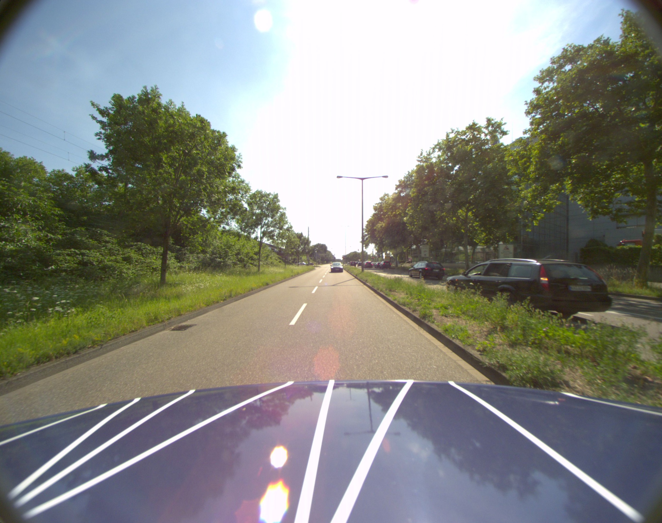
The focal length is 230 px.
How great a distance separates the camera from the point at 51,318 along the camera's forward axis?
17.7ft

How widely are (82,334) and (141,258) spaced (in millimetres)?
13447

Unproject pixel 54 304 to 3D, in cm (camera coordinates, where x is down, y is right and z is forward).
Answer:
(106, -736, 615)

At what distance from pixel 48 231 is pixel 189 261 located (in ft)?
24.8

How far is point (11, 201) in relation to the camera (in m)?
9.69

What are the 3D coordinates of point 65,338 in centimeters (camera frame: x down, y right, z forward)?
(133, -480, 418)

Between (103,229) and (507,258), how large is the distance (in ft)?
100

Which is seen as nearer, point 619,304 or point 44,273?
point 619,304

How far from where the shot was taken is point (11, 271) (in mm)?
7969

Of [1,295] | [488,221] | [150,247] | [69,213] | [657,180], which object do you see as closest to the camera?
[1,295]

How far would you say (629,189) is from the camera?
39.2ft

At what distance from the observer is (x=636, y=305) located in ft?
14.1

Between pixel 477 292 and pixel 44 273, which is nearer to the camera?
pixel 477 292

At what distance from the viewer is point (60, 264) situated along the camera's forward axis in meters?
9.93

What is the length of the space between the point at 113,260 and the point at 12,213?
375 cm

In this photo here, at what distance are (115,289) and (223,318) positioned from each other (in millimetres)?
6555

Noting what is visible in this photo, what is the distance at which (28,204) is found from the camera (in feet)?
33.5

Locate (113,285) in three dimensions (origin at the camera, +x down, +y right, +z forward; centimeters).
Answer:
(97, -976, 1037)

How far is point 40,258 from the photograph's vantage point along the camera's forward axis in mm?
9113

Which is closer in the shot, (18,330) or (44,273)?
(18,330)

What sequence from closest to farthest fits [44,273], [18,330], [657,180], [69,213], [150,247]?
[18,330] → [44,273] → [657,180] → [69,213] → [150,247]

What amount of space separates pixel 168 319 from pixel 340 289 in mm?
8938

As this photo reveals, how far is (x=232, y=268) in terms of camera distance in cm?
2482
